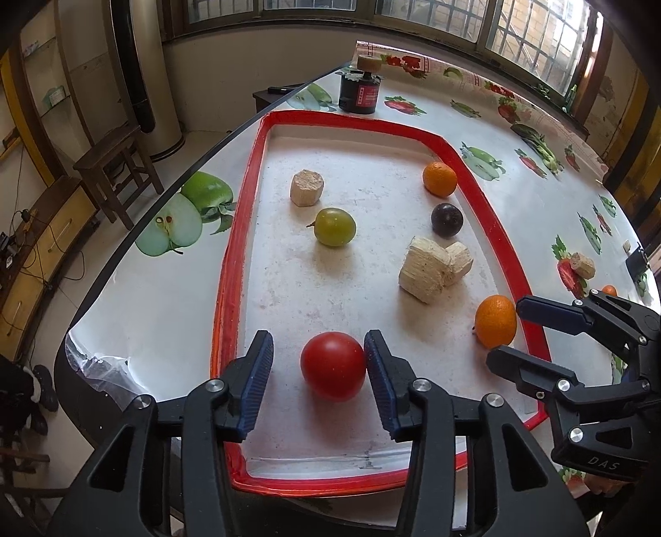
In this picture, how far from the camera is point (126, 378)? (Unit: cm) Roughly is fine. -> 11 centimeters.
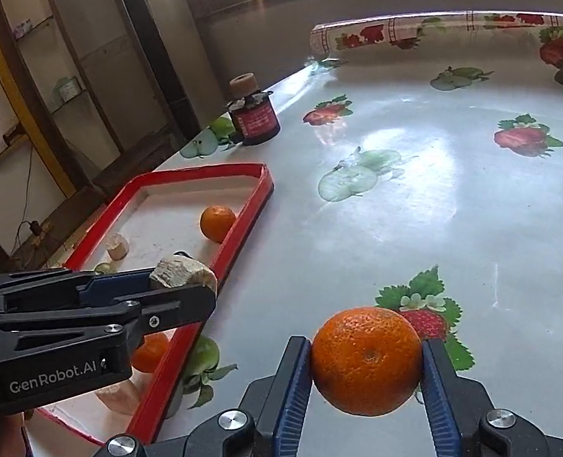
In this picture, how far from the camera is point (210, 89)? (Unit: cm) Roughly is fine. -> 206 centimeters.
